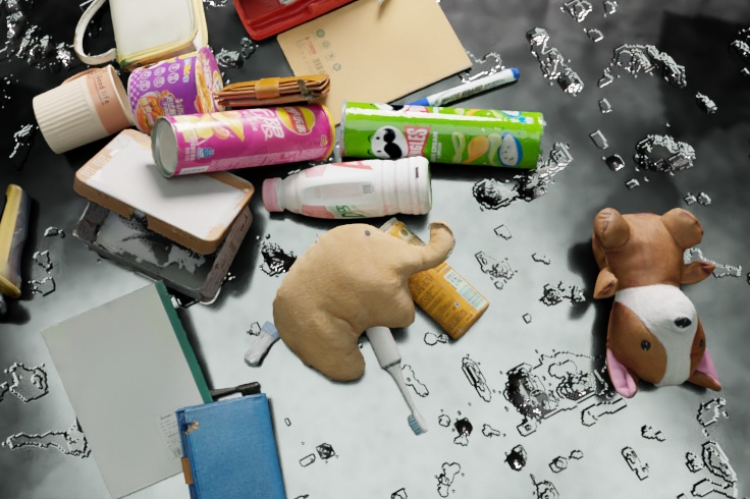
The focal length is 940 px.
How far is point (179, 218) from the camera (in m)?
1.00
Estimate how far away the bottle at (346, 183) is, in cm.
110.5
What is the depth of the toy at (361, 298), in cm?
103.3
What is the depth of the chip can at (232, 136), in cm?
109.0
